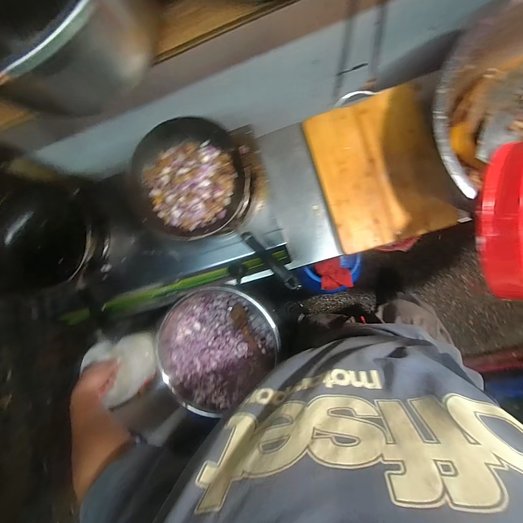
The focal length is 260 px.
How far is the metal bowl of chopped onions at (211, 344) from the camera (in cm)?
79.6
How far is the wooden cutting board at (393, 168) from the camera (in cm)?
68.4
